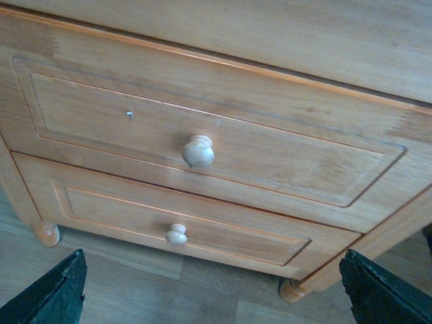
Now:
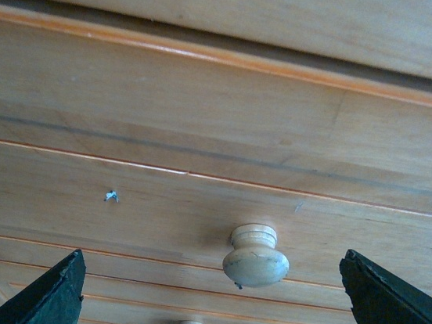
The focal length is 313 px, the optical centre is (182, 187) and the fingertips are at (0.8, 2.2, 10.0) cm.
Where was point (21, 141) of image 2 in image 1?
[91, 84]
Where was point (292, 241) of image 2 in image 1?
[221, 147]
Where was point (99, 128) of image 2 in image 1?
[125, 78]
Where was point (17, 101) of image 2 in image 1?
[93, 65]
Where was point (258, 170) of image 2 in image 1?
[195, 101]
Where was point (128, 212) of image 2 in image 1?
[137, 126]
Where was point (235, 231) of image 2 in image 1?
[190, 138]
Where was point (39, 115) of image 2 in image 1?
[101, 72]
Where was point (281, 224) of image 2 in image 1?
[212, 134]
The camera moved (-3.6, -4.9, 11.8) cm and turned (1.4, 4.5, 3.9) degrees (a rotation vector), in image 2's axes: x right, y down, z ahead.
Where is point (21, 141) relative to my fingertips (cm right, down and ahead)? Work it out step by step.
Match in image 1: (91, 84)
Lens distortion: too large to triangulate
Estimated depth ≈ 9.6 cm
Right of the camera = (x - centre x) × depth / focal length = (21 - 182) × 9.6 / 313 = -4.9 cm
Down from the camera = (y - centre y) × depth / focal length = (141 - 187) × 9.6 / 313 = -1.4 cm
Offset = (right, down, depth) - fingertips = (-4.9, -1.4, 9.6) - (0.8, 2.2, 10.0) = (-5.7, -3.6, -0.4) cm
Between the fingers? no
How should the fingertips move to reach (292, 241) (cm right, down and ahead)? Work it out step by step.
Match in image 1: (221, 147)
Lens distortion: small
Corrected for the turn = (221, 147) rotated by (-1.4, -4.5, -3.9) degrees = (194, 153)
Shift in x = 194 - 292 = -98 px
Pixels from centre = 194 - 182 = 12 px
Depth = (focal length × move right - pixels from centre × move ahead) / shift = (313 × (-3.6) - 12 × 11.8) / (-98) = (-1126.8 - 141.6) / (-98) = -1268.4 / (-98) = 12.9 cm
Right of the camera = (x - centre x) × depth / focal length = (292 - 182) × 12.9 / 313 = 4.5 cm
Down from the camera = (y - centre y) × depth / focal length = (241 - 187) × 12.9 / 313 = 2.2 cm
Offset = (right, down, depth) - fingertips = (4.5, 2.2, 12.9) - (0.8, 2.2, 10.0) = (3.7, 0.0, 2.9) cm
Between the fingers? no
